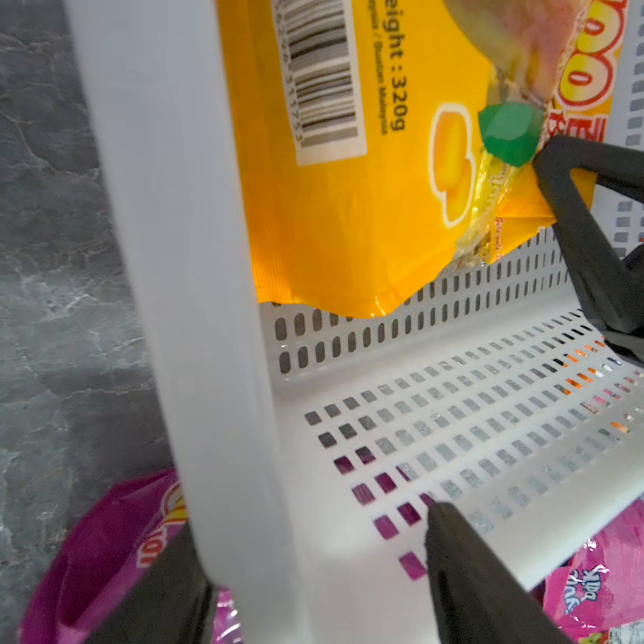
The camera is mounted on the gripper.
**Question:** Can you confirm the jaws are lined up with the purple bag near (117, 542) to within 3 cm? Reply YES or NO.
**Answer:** NO

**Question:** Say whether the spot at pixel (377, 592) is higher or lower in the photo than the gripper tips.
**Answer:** lower

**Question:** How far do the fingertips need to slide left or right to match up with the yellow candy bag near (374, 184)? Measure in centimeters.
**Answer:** 1.4 cm to the right

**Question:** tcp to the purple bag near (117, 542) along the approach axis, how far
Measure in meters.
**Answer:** 0.019 m

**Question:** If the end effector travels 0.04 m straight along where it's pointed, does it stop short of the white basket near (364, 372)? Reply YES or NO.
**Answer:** YES

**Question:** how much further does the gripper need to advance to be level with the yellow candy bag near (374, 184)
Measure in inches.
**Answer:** 1.4 in

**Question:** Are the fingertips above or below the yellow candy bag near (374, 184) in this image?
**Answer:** below

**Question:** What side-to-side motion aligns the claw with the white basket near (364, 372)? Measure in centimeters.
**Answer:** 2.3 cm to the right

